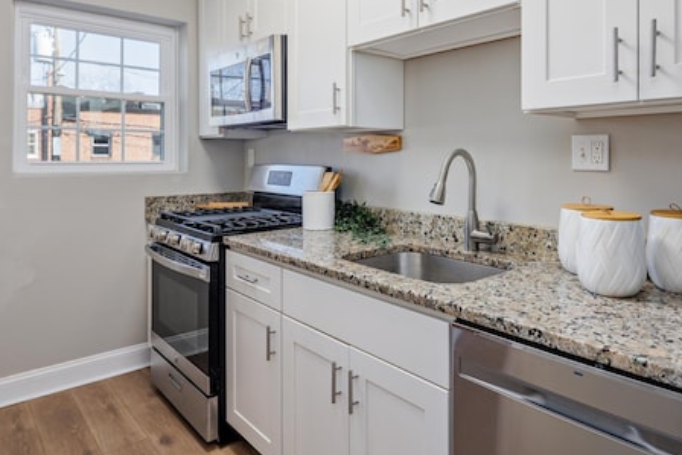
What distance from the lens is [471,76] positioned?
1837 mm

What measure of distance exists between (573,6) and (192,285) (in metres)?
1.87

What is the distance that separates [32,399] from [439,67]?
2621 mm

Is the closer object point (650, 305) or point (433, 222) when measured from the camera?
point (650, 305)

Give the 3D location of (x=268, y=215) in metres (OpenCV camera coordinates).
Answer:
(-0.37, -0.07, 2.66)

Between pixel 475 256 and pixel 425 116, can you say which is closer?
pixel 475 256

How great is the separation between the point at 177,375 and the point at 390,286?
62.2 inches

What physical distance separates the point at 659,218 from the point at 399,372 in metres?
0.78

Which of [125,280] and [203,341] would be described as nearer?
[203,341]

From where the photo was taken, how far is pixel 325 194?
2.30 meters

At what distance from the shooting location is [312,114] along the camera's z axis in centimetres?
213

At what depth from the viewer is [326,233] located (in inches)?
86.8

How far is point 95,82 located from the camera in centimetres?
291

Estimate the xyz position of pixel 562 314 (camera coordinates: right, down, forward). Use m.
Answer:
(0.48, 0.19, 1.07)

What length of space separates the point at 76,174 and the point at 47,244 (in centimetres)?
40

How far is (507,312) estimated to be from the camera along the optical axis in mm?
1081

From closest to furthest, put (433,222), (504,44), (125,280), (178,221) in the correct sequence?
(504,44)
(433,222)
(178,221)
(125,280)

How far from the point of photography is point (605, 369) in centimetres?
90

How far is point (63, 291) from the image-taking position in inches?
112

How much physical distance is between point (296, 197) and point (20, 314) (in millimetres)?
1528

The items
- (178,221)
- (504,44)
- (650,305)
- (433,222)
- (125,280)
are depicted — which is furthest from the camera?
(125,280)

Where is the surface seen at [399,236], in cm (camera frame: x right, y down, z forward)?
(26, 4, 213)

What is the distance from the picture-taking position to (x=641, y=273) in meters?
1.15
